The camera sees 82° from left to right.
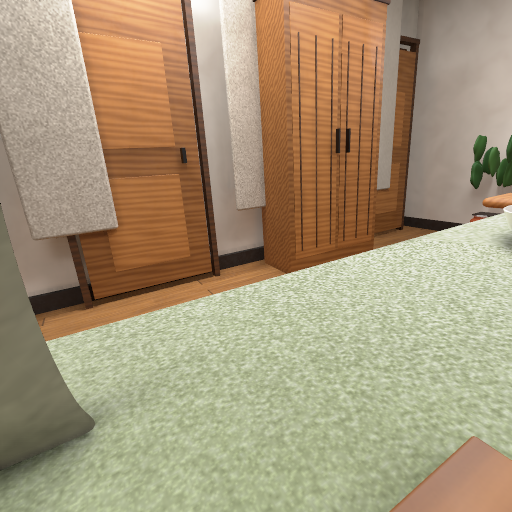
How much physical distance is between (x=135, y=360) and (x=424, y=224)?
14.895ft

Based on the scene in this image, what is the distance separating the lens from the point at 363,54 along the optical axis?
251.6 cm

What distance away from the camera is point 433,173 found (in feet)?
12.51

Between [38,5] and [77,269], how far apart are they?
5.470 ft

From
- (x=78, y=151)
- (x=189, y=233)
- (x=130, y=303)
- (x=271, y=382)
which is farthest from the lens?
(x=189, y=233)

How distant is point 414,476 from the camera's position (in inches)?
5.89

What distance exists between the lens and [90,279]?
2.29 metres

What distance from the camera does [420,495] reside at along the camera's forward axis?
12.3 centimetres

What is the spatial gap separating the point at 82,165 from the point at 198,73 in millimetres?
1144

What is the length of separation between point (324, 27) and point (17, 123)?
227.9cm

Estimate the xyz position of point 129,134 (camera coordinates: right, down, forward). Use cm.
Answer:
(-94.3, -90.6, 218.8)

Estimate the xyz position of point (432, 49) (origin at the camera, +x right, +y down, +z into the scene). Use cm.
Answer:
(212.5, -248.6, 353.2)

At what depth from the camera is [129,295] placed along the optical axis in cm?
252.3

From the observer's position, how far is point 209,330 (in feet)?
0.97

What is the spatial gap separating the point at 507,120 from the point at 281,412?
163.81 inches

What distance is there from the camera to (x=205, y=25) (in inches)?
96.50

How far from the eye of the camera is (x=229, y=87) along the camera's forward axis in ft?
7.96

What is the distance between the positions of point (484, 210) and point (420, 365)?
4.10 m

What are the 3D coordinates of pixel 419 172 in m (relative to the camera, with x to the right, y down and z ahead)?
(2.211, -1.129, 3.968)

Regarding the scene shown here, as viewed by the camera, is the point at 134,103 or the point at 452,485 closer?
the point at 452,485

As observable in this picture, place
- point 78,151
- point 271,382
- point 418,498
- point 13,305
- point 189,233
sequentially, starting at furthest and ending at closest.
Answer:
1. point 189,233
2. point 78,151
3. point 271,382
4. point 13,305
5. point 418,498

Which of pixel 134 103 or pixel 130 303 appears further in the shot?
pixel 130 303

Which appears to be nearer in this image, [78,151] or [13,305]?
[13,305]
